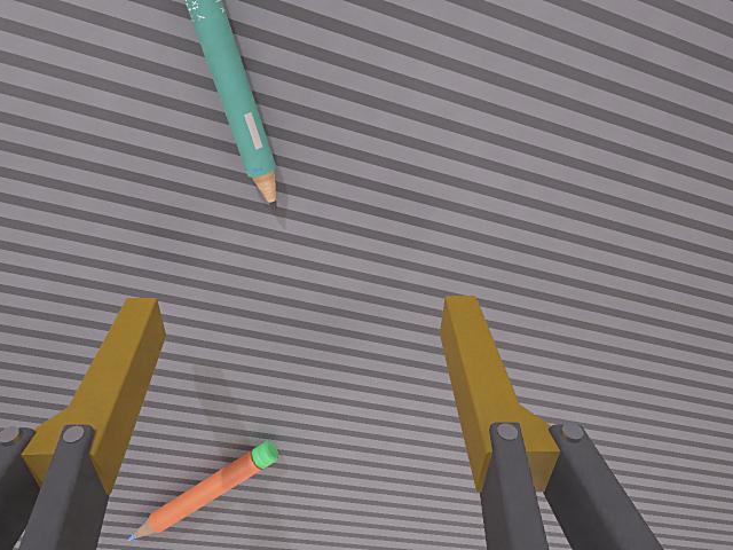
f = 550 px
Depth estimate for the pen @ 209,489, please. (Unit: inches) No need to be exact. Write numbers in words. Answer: Nine inches.
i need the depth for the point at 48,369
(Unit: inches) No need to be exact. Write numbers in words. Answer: Eight inches.
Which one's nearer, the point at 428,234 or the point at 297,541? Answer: The point at 428,234.
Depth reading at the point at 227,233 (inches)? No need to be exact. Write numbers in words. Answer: Seven inches.
